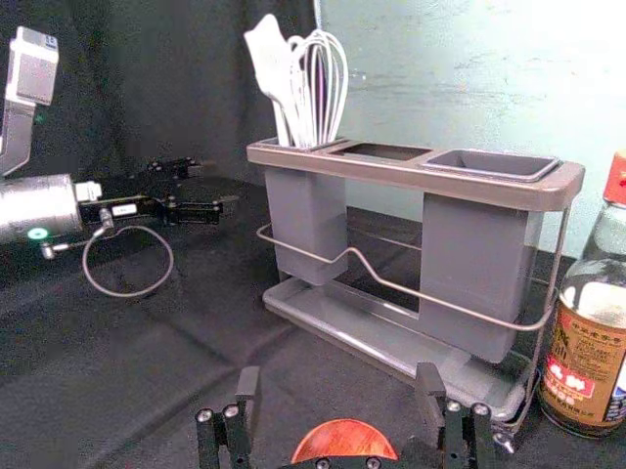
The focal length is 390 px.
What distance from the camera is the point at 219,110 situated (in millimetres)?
845

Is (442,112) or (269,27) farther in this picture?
(442,112)

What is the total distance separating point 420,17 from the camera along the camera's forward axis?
2.366 feet

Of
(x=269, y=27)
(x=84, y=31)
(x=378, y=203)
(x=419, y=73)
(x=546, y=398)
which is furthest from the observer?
(x=378, y=203)

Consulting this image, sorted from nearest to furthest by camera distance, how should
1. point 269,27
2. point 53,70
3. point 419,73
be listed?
point 53,70 → point 269,27 → point 419,73

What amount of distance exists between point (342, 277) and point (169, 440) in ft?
0.768

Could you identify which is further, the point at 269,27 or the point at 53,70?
the point at 269,27

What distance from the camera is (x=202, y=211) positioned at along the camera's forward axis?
376 mm

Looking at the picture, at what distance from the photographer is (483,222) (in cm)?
21.1

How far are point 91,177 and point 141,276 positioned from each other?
0.388 meters

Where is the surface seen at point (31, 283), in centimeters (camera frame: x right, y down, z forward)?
(-34.4, 5.9, 46.8)

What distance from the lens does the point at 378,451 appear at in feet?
0.727

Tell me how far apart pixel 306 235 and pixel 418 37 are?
0.605 m

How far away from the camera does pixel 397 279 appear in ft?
1.373

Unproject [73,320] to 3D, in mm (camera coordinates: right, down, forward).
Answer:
(-247, 89, 396)

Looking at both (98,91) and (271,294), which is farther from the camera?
(98,91)

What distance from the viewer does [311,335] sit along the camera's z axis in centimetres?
34.6

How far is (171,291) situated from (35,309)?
0.494 feet

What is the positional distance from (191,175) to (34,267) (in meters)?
0.262

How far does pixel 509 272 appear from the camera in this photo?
0.706ft

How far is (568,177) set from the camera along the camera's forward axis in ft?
0.622

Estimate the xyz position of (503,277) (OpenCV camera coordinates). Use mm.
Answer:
(108, 24, 218)
